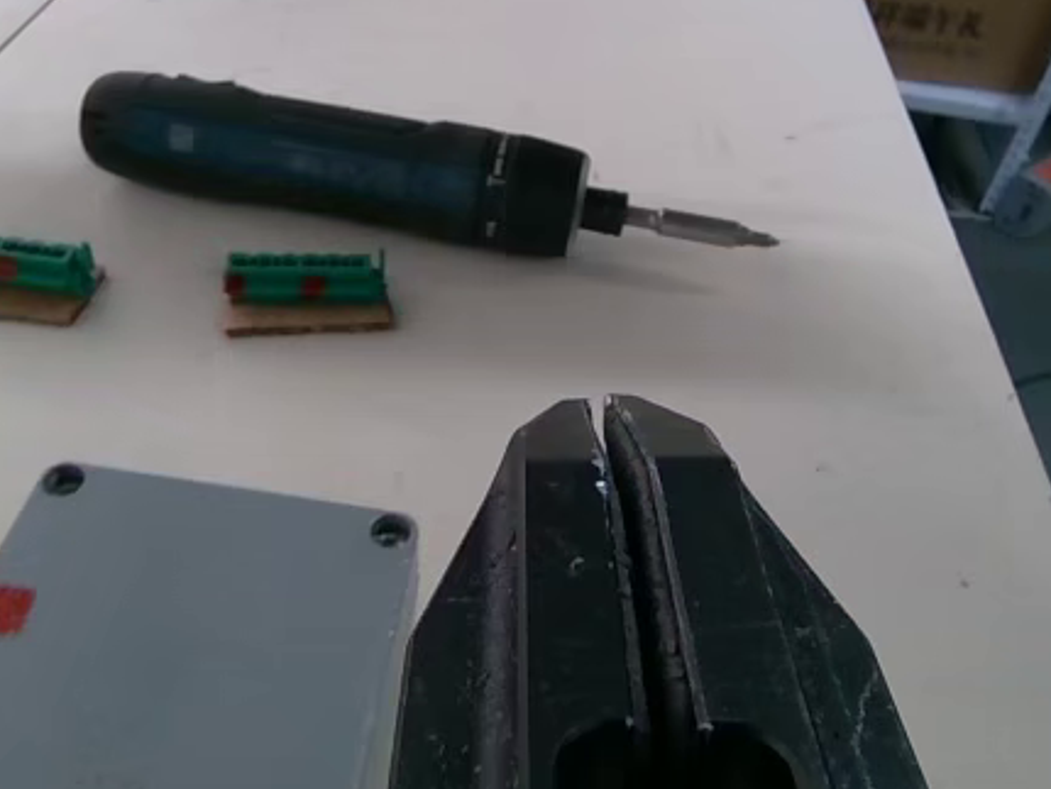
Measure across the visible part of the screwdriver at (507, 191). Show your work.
Actual size ≈ 23.8 cm
Opposite edges: (82, 117), (776, 239)
Size in pixels = √((776 − 82)² + (239 − 117)²) = 705 px
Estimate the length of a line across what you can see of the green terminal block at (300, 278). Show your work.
Actual size ≈ 4.7 cm
Opposite edges: (226, 278), (384, 278)
Size in pixels = 384 − 226 = 158 px
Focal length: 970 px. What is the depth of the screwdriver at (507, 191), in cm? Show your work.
Distance = focal length × actual size ÷ size in pixels = 970 × 23.8 ÷ 705 = 32.7 cm
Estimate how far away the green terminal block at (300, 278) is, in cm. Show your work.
Distance = focal length × actual size ÷ size in pixels = 970 × 4.7 ÷ 158 = 28.9 cm
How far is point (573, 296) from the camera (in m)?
0.32
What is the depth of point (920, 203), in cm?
38.6
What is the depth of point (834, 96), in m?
0.45
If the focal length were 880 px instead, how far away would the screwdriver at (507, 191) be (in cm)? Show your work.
Distance = focal length × actual size ÷ size in pixels = 880 × 23.8 ÷ 705 = 29.7 cm
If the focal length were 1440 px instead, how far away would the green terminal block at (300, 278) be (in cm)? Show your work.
Distance = focal length × actual size ÷ size in pixels = 1440 × 4.7 ÷ 158 = 42.8 cm
